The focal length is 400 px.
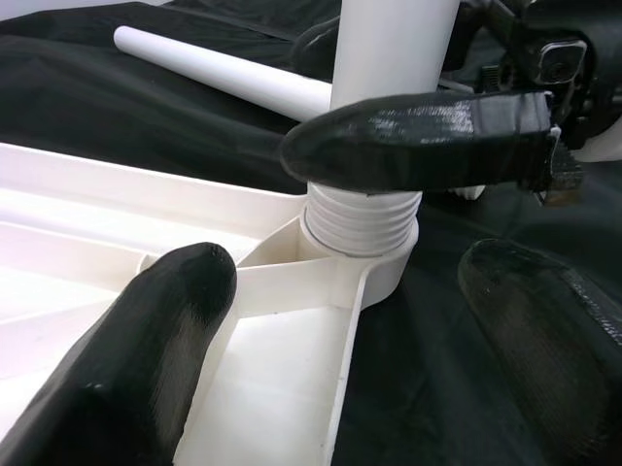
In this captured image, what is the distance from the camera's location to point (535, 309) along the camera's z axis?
7.1cm

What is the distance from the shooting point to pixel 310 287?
0.19m

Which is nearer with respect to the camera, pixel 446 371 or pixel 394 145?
pixel 394 145

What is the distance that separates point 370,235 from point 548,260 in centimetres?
10.6

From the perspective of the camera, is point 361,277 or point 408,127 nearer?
point 408,127

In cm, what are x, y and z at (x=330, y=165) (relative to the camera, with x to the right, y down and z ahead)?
(0.4, -1.9, 11.2)

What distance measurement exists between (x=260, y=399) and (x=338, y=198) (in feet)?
0.31

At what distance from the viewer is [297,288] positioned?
0.606 ft

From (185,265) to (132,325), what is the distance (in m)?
0.02

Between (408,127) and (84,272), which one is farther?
(84,272)

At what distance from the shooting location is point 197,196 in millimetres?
233

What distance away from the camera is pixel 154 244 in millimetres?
224

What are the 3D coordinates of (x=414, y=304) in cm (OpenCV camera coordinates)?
(5.6, 4.1, 22.5)

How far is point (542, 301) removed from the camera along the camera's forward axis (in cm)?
7.0

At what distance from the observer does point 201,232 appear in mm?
233

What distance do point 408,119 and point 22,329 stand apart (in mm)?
168

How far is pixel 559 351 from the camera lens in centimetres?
6.5

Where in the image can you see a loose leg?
[219, 72]
